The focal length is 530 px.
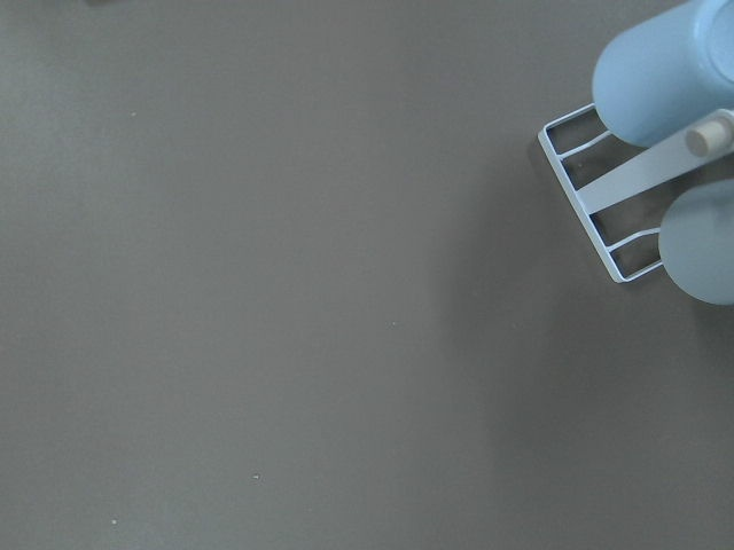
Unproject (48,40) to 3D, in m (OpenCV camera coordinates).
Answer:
(-0.253, -0.189, 0.421)

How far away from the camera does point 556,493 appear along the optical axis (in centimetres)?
39.0

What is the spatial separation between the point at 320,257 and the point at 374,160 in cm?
8.5

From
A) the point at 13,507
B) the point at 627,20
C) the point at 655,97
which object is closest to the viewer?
the point at 655,97

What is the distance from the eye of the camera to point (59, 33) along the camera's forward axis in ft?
1.384

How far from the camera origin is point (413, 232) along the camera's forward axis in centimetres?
40.7

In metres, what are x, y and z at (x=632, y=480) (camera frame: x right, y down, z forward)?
(0.194, 0.149, 0.391)

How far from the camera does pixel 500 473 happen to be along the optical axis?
392 millimetres

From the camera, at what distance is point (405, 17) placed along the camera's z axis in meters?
0.422

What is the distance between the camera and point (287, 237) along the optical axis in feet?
1.336

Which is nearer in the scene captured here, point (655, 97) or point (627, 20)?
point (655, 97)

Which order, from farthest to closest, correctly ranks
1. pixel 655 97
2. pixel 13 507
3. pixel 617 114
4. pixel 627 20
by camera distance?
pixel 627 20 → pixel 13 507 → pixel 617 114 → pixel 655 97

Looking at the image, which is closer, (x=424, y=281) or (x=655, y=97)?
(x=655, y=97)

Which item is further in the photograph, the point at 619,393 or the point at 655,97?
the point at 619,393

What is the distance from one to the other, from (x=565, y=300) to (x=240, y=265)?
0.813 feet

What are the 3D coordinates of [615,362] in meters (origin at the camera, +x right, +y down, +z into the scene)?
(0.185, 0.063, 0.398)

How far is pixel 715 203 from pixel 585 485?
0.220 meters

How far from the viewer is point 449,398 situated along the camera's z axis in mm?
396

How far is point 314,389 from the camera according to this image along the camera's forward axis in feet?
1.304

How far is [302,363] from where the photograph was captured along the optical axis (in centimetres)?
39.9

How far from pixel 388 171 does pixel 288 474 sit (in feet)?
0.787

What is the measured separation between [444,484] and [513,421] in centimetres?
6.9

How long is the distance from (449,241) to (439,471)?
171 mm
